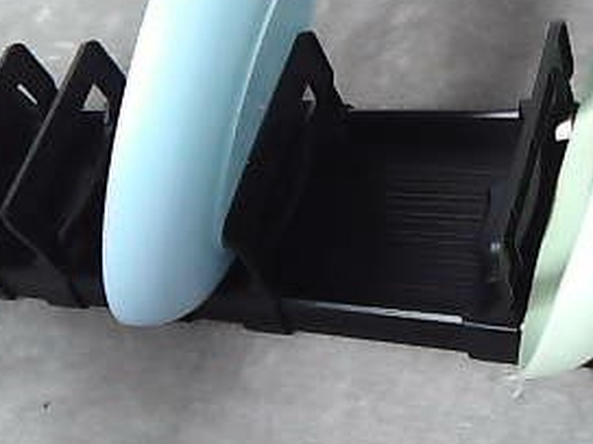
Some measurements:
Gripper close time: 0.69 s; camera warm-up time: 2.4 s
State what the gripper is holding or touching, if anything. No gripper can be seen holding or touching anything in this photo.
How far away does the blue plate at (206, 122) sit from the point where this was shot? No need to be exact. 32 centimetres.
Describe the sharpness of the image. Slightly soft and low resolution
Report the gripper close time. 0.69 s
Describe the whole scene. A black rack with upright dividers sits on a mottled gray surface. A light blue plate stands in one of its slots, and a pale green, similarly curved item is partly visible at the right edge.
